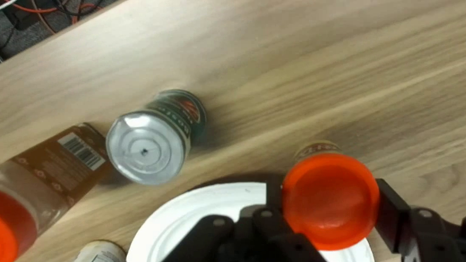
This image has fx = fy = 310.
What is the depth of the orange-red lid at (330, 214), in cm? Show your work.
Actual span ~ 5.0 cm
Edges: (330, 153), (330, 249)
Span in pixels = 249 - 153 = 96 px
Depth = focal length * actual span / span in pixels = 310 * 5.0 / 96 = 16.1 cm
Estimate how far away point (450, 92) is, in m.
0.224
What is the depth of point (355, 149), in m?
0.244
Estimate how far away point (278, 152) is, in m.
0.246
